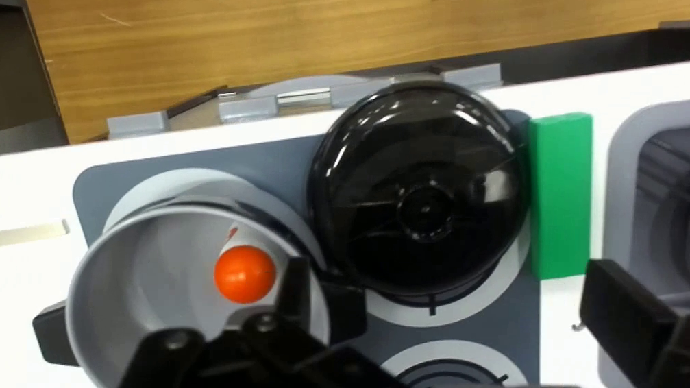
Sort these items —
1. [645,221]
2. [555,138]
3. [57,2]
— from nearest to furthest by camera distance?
[555,138], [645,221], [57,2]

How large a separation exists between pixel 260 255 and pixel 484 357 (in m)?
0.17

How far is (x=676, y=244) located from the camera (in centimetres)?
36.4

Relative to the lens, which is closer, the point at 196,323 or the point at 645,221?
the point at 196,323

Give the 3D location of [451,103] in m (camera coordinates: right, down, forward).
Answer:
(0.054, -0.046, 0.258)

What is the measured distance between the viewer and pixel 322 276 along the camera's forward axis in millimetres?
252

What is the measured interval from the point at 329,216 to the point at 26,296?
19.6cm

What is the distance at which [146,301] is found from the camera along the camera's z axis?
0.991 feet

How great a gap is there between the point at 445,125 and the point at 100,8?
663 mm

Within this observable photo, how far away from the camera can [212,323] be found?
0.31 metres

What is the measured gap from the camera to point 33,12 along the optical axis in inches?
29.21

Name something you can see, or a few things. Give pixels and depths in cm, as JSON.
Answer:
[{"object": "sink", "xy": [622, 191], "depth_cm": 28.1}, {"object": "salt cellar", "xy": [244, 275], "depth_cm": 23.7}, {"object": "black lid", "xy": [425, 186], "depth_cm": 26.5}, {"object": "green block", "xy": [561, 195], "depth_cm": 26.6}]

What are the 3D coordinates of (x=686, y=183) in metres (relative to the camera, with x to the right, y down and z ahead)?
(0.233, -0.007, 0.339)

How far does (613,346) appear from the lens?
13.9cm

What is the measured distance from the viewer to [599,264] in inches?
5.82

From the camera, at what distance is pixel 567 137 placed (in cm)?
25.7

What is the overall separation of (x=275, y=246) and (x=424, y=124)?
0.322 feet

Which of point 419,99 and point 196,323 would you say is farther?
point 196,323
